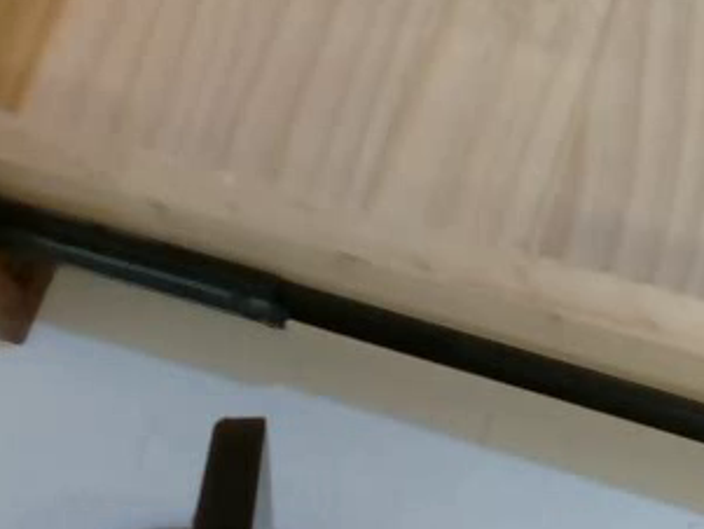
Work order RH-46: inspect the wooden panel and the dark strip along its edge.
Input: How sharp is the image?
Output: Soft and somewhat blurry
Input: Estimate the real-world distance between the point @ [508, 303] and the spot at pixel [431, 450].
Output: 0.112 m
Input: Under 0.3 m from the camera, the spot at pixel [543, 202]? Write 1 for yes and 0 for no.
Output: 0
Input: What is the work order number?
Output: The work order number is RH-46.
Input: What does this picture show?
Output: It is a tilted close-up of a pale wooden surface with visible grain, a dark strip running along below its edge, and a dark brown piece against a pale bluish area at the bottom.
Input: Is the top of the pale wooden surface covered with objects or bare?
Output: The visible part of it is bare.
Input: Which is farther out, the point @ [508, 303] or the spot at pixel [431, 450]?
Output: the spot at pixel [431, 450]
